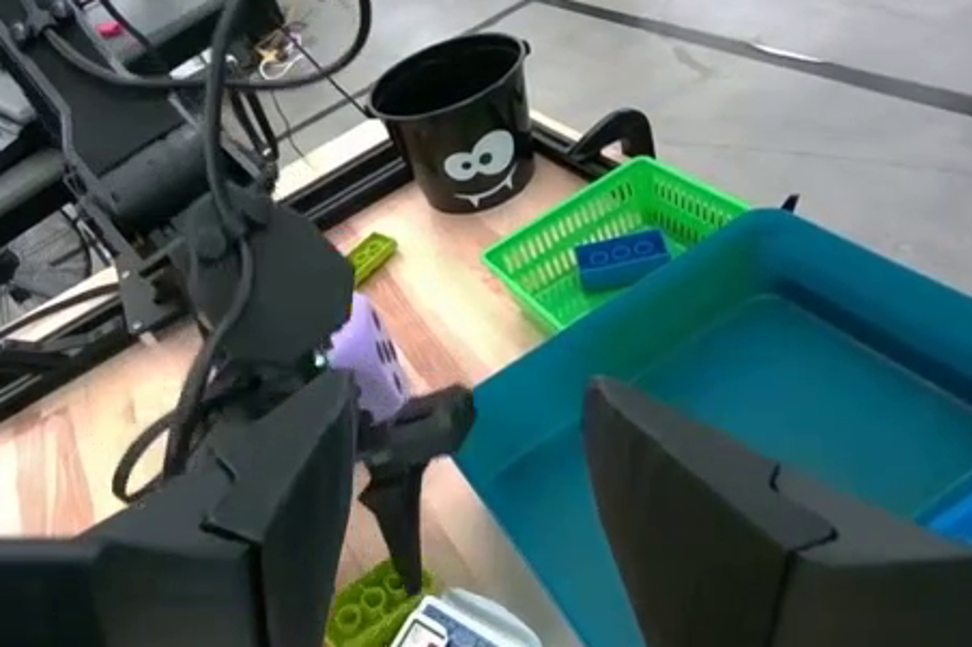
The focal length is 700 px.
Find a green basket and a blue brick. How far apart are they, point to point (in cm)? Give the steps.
Green basket: pixel (646, 194), depth ~ 53.1 cm
Blue brick: pixel (616, 259), depth ~ 49.1 cm
Difference in the image plane ~ 6.1 cm
Depth difference = 53.1 - 49.1 = 4.0 cm
Straight-line distance = sqrt(difference in the image plane**2 + depth difference**2) = sqrt(6.1**2 + 4.0**2) = 7.3 cm
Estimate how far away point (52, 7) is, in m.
0.35
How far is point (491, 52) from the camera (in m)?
0.64
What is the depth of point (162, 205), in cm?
32.9
